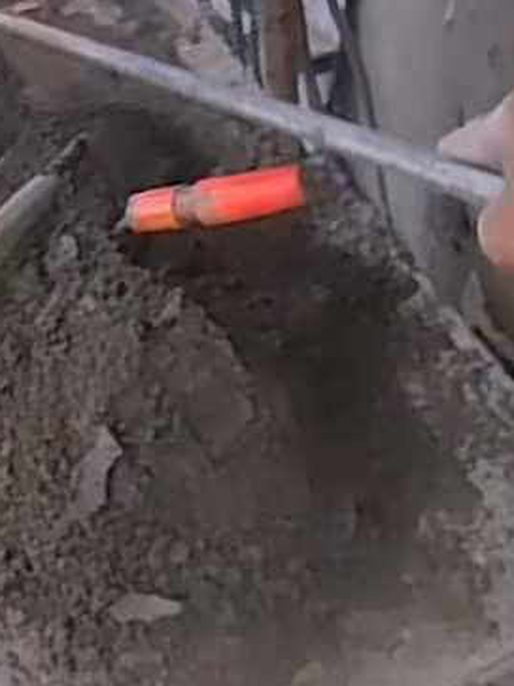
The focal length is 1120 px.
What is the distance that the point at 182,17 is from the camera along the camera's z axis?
110.7cm

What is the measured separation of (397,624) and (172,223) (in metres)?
0.31

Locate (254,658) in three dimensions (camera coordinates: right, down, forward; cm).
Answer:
(-0.3, 19.4, 70.3)

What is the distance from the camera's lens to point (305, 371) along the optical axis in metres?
0.79

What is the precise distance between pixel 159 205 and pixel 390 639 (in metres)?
0.34

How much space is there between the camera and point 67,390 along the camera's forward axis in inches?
29.78

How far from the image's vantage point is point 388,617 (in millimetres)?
721

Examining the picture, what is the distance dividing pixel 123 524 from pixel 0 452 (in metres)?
0.10

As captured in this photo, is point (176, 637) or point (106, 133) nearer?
point (176, 637)

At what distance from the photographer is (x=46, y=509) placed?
0.73 meters

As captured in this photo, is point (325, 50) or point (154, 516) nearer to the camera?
point (154, 516)

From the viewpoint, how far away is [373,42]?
2021 millimetres

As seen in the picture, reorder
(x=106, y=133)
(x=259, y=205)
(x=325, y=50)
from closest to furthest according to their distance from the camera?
(x=259, y=205) < (x=106, y=133) < (x=325, y=50)

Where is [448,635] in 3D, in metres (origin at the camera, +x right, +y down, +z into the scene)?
(0.117, 0.181, 0.718)

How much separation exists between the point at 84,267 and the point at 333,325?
7.36 inches

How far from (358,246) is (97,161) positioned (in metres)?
0.22

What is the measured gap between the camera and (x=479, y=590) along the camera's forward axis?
738 mm

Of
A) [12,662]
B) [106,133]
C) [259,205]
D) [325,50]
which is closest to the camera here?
[12,662]

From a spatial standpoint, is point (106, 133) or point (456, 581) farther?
point (106, 133)

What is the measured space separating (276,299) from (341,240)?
0.11 m

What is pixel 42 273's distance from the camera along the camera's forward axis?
0.83 meters

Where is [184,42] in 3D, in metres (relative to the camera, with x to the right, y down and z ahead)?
(-0.072, -0.295, 1.095)

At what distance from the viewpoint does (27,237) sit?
865 millimetres
